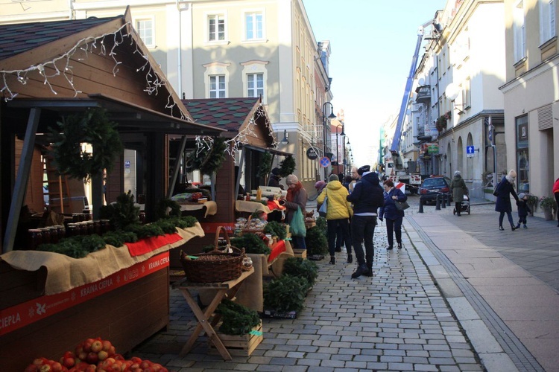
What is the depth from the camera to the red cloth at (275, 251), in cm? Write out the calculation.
Opposite edges: (267, 260), (285, 245)
Real span parallel to the image plane ≈ 33.8 cm
Span in pixels = sqrt((285 - 267)^2 + (260 - 245)^2) = 23 px
Focal length ≈ 540 px
Distance = focal length * real span / span in pixels = 540 * 33.8 / 23 = 793.6 cm
